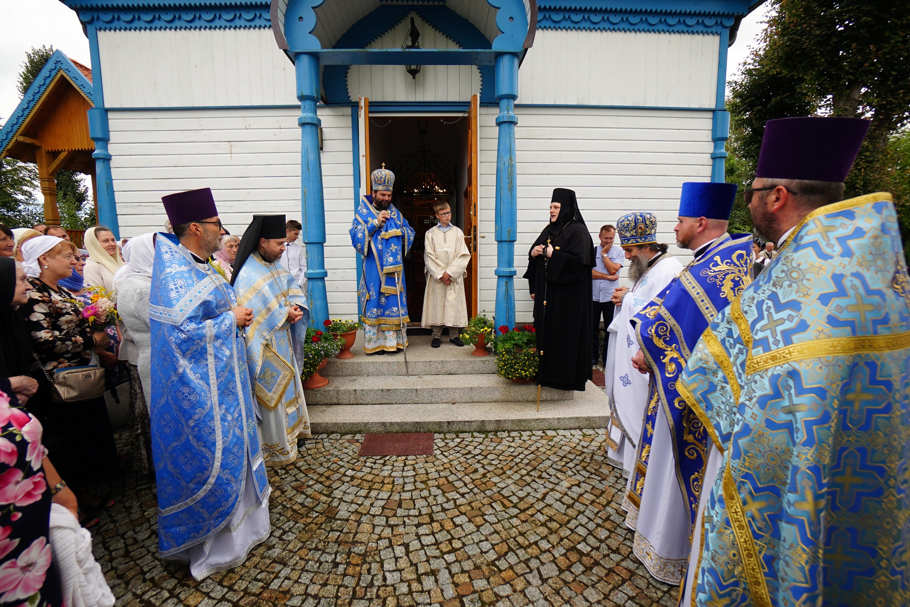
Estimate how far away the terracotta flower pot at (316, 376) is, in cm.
463.3
